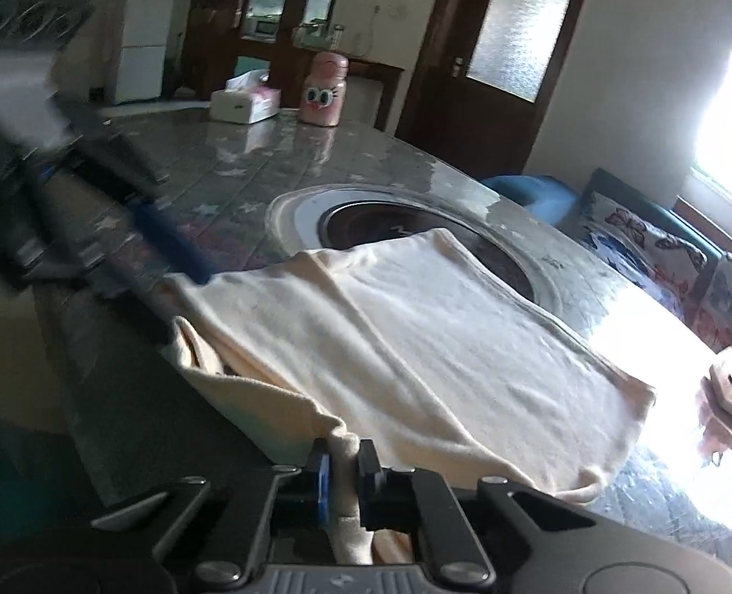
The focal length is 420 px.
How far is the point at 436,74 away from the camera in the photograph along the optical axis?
2385 mm

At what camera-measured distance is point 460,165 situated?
7.956 feet

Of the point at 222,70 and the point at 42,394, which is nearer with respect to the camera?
the point at 42,394

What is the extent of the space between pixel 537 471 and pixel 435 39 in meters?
2.62

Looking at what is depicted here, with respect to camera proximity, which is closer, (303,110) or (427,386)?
(427,386)

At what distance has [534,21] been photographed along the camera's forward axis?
78.74 inches

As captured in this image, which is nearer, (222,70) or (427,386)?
(427,386)

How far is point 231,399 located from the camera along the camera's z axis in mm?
159

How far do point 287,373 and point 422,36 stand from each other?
2.60 metres

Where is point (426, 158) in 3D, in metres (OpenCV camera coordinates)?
(0.117, -0.266, 0.767)

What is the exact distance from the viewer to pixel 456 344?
295 mm

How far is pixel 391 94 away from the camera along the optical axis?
2.42m

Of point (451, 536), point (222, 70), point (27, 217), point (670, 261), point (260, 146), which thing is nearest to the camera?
point (451, 536)

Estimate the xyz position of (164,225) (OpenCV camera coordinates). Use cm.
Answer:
(-10.1, -3.9, 19.4)

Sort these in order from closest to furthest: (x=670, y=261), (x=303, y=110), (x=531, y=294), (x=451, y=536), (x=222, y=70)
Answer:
(x=451, y=536)
(x=531, y=294)
(x=303, y=110)
(x=670, y=261)
(x=222, y=70)

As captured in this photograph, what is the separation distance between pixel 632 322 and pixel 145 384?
51.8 centimetres

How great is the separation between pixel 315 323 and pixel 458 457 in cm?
11.5

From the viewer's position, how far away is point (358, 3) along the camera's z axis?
2363 millimetres

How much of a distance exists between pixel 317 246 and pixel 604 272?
0.45m

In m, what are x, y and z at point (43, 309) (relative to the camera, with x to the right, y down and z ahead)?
(-0.216, 0.002, 0.222)

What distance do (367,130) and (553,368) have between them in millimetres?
679

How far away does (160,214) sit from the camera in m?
0.20

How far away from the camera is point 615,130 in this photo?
1.66 metres
